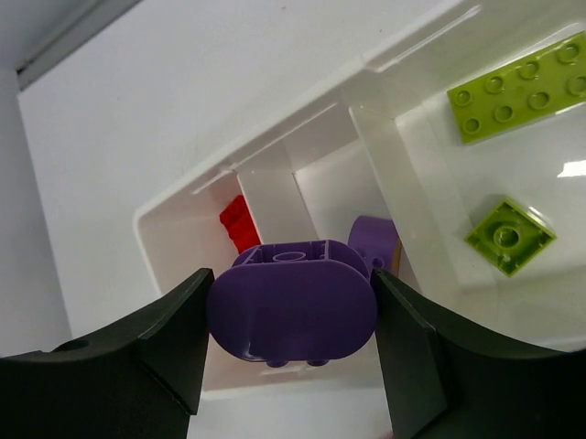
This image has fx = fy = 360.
Prompt: Say which is more distant from the camera: point x=446, y=59 or point x=525, y=267.
Response: Point x=525, y=267

Prompt: How far away does point x=480, y=321 sit from the point where this was shot? Measure in metres.
Response: 0.229 m

Prompt: distance point x=525, y=267 and point x=285, y=373
Measure in metres.
Response: 0.155 m

Prompt: Range to point x=138, y=24? Measure in metres.
Response: 0.366 m

